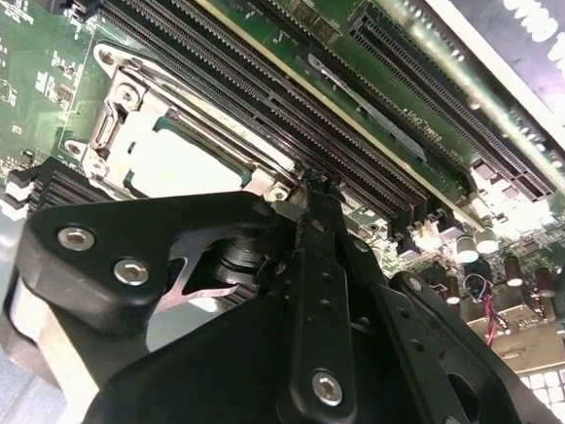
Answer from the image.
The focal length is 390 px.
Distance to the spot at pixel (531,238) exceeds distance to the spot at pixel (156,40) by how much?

Approximately 3 cm

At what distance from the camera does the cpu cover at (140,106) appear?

Approximately 14 cm

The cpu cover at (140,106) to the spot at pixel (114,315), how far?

Approximately 10 cm

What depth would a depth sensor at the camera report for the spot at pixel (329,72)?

Approximately 12 cm

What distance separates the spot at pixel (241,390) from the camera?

Approximately 6 cm

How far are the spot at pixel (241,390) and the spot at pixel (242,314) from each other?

Approximately 2 cm

